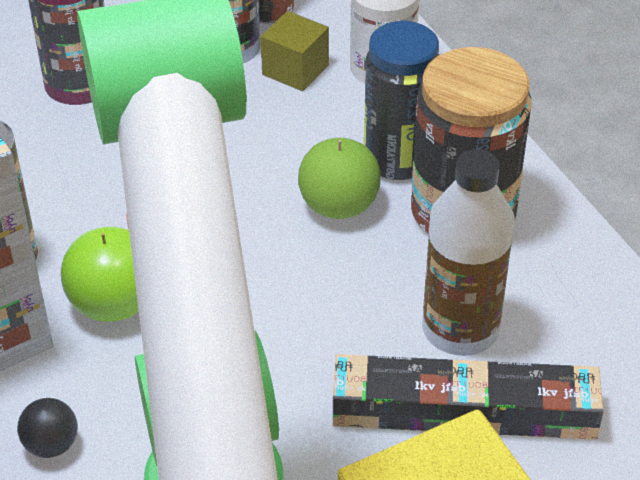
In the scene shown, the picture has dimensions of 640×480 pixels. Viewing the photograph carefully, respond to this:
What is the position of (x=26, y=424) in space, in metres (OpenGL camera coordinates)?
(-0.207, -0.130, -1.016)

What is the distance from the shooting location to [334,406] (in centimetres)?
104.1

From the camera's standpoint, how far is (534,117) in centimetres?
240.9

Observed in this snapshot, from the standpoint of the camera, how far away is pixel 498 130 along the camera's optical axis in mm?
1094

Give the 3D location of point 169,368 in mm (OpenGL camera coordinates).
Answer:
(-72, -62, -694)

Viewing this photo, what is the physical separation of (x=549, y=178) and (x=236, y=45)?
0.534 meters

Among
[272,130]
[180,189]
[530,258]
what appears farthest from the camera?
[272,130]

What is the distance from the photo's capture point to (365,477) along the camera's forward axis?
98.1 cm

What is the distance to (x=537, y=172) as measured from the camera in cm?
124.5

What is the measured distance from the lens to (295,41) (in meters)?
1.299

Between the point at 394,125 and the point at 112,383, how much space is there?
0.313 metres

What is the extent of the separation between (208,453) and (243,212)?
555 mm

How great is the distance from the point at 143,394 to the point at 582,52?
176.7 centimetres

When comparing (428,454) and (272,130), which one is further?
(272,130)

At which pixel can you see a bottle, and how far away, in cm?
[468, 258], 102.7 cm

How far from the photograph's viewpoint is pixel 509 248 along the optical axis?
1.044 m

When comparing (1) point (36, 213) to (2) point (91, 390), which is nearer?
(2) point (91, 390)

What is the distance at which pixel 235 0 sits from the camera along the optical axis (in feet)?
4.241

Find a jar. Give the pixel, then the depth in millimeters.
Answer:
[395,93], 1162 millimeters
